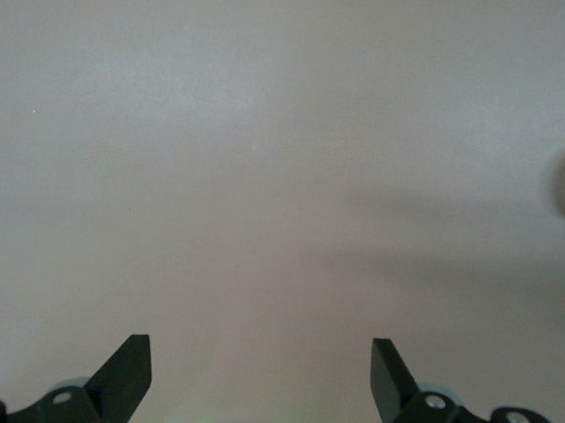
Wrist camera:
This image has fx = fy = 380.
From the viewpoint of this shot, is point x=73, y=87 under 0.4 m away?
no
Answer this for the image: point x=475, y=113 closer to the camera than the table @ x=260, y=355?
yes
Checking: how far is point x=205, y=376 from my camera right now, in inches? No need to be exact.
26 in
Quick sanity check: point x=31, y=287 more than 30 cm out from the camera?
yes
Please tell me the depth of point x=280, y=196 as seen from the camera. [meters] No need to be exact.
0.59 m
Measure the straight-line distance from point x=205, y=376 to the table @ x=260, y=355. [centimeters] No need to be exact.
11 cm
